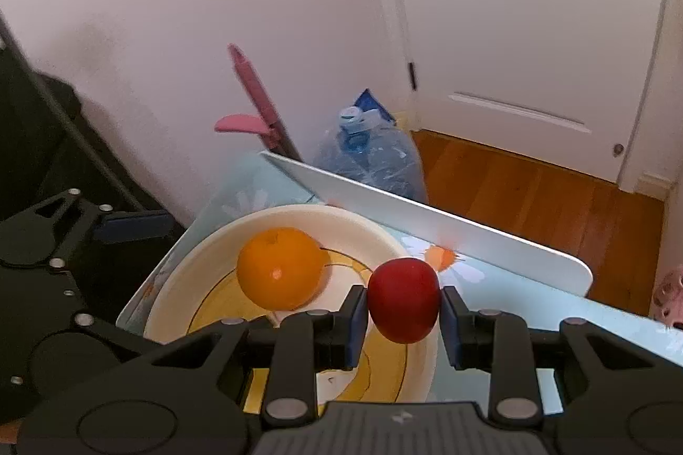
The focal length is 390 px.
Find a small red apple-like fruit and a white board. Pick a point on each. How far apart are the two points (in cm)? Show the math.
Small red apple-like fruit: pixel (402, 295), depth: about 13.1 cm
White board: pixel (536, 261), depth: about 23.0 cm
Difference across the image: about 8.4 cm
Depth difference = 23.0 - 13.1 = 9.9 cm
Straight-line distance = sqrt(difference across the image^2 + depth difference^2) = sqrt(8.4^2 + 9.9^2) = 13.0 cm
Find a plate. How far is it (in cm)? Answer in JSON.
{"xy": [200, 292], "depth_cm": 26.4}
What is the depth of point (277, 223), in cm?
27.9
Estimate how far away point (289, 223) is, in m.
0.278
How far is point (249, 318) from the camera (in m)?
0.255
